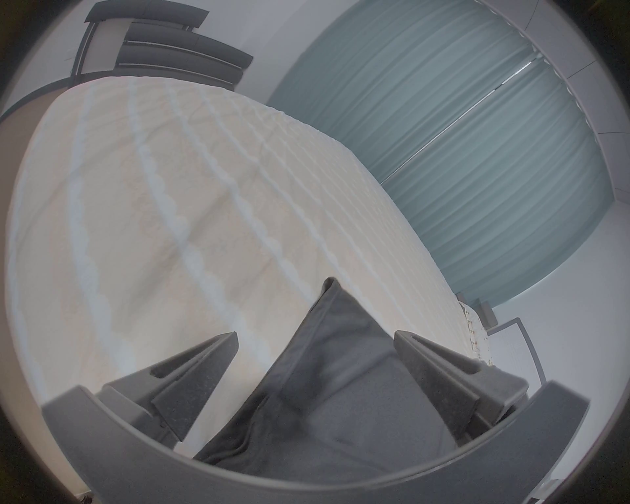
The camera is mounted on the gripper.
Operator: Guess how far the point at <421, 195> is from the lens. Use centimetres. Answer in a sentence.
Robot: I'd estimate 129.6 cm.
Operator: Work out which of the point at <393, 269> and the point at <202, 364> is closer to the camera. Answer in a sentence.
Robot: The point at <202, 364> is closest.
Operator: does the camera sit more than 30 cm from the point at <405, 265>
(yes/no)
Robot: Yes.
Operator: I want to know how far the point at <374, 168> is from the camera. Use centimetres. Answer in a sentence.
Robot: The depth is 140.3 cm.
Operator: What distance is there between the point at <405, 265> and the point at <202, 364> in centimetres? Answer in a sentence.
Robot: The distance is about 53.8 cm.
Operator: Depth estimate for the point at <346, 141>, please. Use centimetres. Answer in a sentence.
Robot: I'd estimate 143.4 cm.
Operator: what depth is the point at <267, 232> at
Use centimetres. Tell me briefly.
Robot: Roughly 18.7 cm from the viewpoint.
Operator: What's the as-the-crow-flies distance from the point at <393, 269> to the point at <421, 195> in centimetres? Tell me briefly.
Robot: Roughly 127.5 cm.
